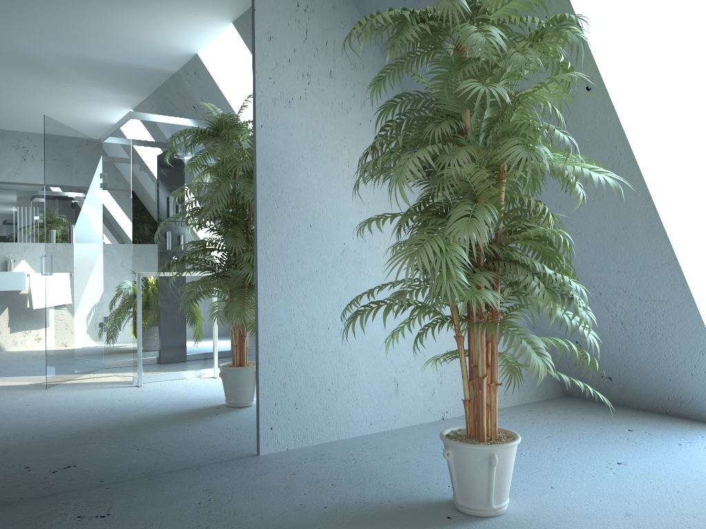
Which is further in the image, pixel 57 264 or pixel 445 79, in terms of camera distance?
pixel 57 264

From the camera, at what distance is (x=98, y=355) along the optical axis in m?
2.47

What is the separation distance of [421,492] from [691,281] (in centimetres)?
163

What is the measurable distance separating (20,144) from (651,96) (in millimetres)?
2632

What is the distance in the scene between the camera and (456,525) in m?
2.03

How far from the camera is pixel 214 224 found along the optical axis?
108 inches

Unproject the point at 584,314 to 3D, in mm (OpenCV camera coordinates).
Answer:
(741, 160, 1958)

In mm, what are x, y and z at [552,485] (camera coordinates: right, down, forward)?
(784, 868, 2402)

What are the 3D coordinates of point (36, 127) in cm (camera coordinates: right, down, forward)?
(-122, -53, 236)

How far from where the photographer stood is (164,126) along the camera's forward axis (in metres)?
2.63

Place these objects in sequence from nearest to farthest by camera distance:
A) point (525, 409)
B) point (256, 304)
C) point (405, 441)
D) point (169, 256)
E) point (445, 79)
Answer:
point (445, 79) < point (169, 256) < point (256, 304) < point (405, 441) < point (525, 409)

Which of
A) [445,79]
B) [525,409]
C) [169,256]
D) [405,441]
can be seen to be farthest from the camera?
[525,409]

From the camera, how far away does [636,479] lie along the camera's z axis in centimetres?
246

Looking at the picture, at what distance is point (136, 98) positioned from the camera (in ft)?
8.43

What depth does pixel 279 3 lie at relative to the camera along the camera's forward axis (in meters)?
2.94

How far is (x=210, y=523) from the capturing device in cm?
208

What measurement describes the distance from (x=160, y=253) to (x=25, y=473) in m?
0.99

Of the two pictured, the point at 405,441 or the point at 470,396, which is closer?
the point at 470,396

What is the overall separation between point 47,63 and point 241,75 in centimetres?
82

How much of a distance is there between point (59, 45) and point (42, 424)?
4.86 feet

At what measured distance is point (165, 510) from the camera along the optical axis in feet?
7.21

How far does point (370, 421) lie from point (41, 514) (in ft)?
5.17

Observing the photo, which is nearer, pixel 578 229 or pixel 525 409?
pixel 578 229
